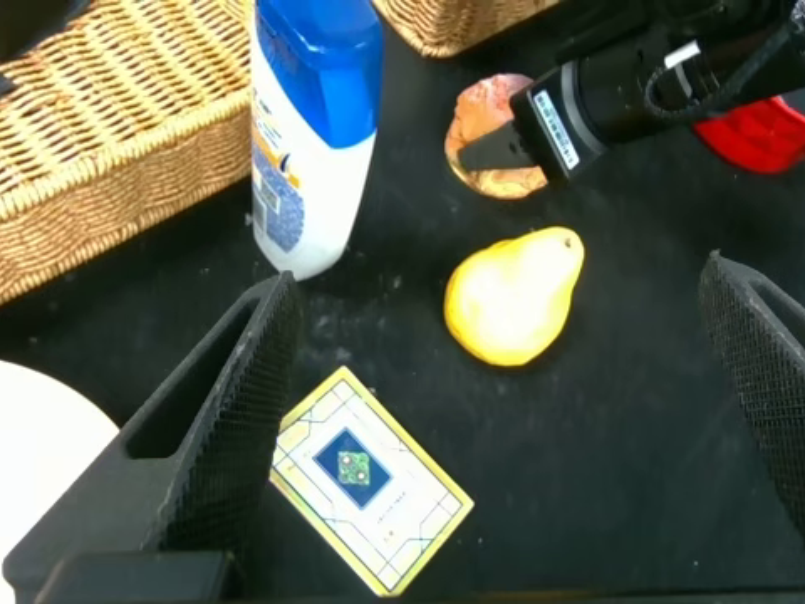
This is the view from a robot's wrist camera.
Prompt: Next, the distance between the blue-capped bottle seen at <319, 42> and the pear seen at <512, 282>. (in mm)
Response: 155 millimetres

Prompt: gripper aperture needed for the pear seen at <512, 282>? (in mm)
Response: 65 millimetres

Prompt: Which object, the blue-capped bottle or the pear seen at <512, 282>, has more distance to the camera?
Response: the pear

